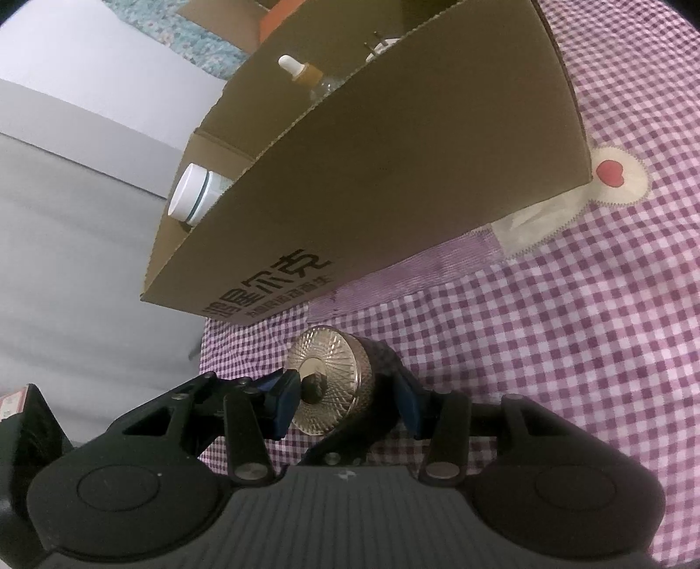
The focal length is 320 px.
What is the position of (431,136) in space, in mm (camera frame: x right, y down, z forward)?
(30, -58, 104)

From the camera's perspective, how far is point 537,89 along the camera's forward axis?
7.9 cm

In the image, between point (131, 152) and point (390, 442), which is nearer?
point (390, 442)

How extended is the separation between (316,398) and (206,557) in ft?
0.34

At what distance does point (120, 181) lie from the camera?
97.3cm

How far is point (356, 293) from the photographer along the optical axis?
0.21m

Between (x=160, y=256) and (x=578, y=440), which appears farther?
(x=160, y=256)

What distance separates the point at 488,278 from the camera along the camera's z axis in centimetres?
15.2

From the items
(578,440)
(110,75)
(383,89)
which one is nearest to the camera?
(578,440)

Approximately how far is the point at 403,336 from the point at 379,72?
135 millimetres

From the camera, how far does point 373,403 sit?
0.13 meters

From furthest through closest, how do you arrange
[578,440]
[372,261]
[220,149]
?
[220,149]
[372,261]
[578,440]

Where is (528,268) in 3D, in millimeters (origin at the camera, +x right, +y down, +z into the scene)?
(85, -14, 137)

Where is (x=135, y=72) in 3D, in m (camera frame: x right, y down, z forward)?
(-0.770, -0.822, 0.779)

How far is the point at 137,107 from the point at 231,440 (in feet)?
3.88

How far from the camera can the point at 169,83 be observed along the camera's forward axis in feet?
2.93

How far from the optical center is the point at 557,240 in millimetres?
128

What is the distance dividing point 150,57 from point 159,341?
112.2cm

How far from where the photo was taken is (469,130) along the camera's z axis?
3.94 inches

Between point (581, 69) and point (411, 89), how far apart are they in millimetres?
154

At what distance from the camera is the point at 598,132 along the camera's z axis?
0.384 feet

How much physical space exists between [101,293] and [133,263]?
173mm

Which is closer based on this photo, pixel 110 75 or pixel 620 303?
pixel 620 303
